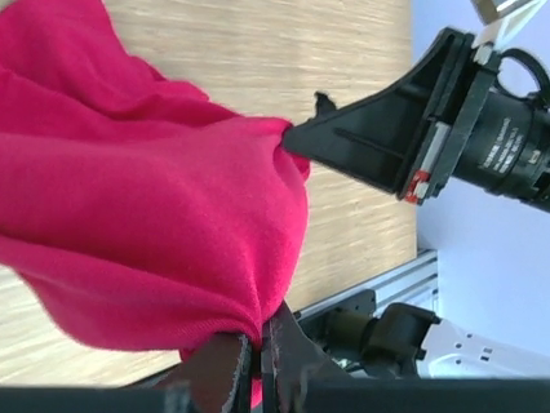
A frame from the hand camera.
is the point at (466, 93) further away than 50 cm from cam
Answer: no
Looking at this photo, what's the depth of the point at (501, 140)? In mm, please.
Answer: Its depth is about 295 mm.
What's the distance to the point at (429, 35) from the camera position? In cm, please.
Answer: Close to 83.4 cm.
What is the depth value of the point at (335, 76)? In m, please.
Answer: It's roughly 0.670 m from the lens.
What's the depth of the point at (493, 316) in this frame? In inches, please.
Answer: The camera is 33.5 in from the point at (493, 316).
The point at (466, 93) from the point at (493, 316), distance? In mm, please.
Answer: It comes to 667 mm.
